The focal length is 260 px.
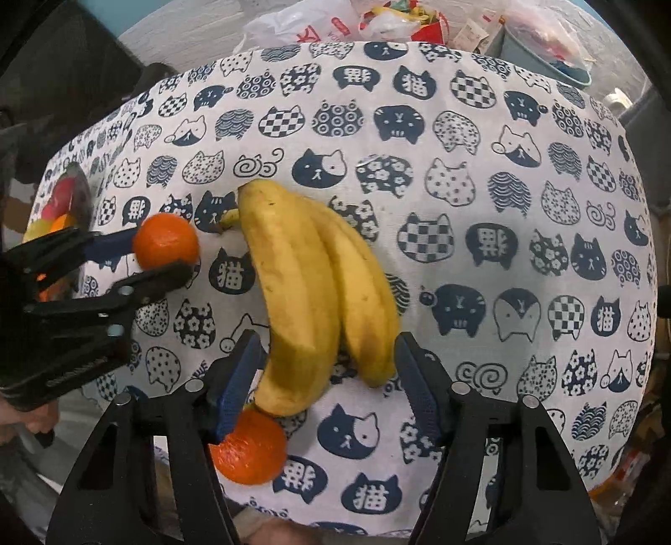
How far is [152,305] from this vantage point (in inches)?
7.30

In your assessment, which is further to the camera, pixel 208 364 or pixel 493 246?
pixel 208 364

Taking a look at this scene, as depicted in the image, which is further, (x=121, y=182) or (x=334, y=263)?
(x=121, y=182)

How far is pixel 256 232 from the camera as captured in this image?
0.377ft

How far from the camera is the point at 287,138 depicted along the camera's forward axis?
0.611ft

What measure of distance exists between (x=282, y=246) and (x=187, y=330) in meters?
0.123

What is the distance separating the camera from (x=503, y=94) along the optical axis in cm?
14.1

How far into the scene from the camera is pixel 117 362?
0.080 m

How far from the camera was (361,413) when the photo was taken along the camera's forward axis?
0.140 meters

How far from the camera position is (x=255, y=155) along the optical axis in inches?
7.50

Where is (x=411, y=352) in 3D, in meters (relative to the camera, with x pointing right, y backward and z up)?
(0.034, -0.095, -0.032)

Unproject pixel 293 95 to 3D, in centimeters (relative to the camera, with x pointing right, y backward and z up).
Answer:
(-2.6, -18.6, 15.3)

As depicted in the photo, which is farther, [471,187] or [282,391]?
[471,187]

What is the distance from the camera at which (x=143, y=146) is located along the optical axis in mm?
204

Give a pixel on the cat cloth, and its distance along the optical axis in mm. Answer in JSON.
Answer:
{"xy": [482, 209], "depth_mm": 153}

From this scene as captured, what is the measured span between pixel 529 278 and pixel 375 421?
5.51 inches

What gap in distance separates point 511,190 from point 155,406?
0.234 m

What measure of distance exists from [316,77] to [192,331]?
0.765ft
